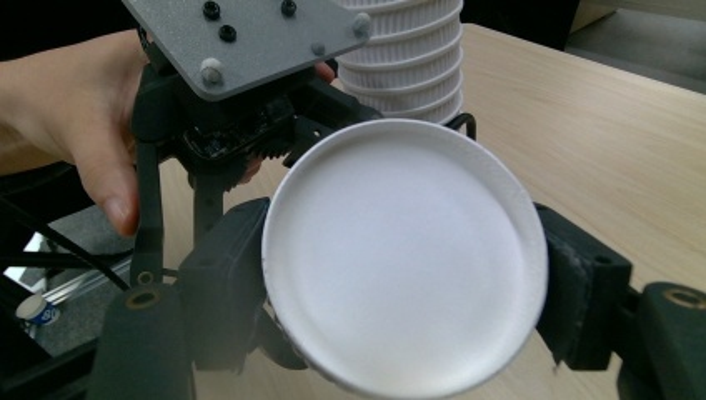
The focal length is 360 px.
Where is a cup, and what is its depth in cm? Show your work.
Location: (37, 312)
Edges: (23, 301), (52, 322)
Apparent size = √((52 − 23)² + (322 − 301)²) = 36 px
Physical size ≈ 12.0 cm
Distance = focal length × physical size / apparent size = 360 × 12.0 / 36 = 120.0 cm
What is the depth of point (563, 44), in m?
1.374
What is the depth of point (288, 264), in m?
0.079
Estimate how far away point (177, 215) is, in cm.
43.1
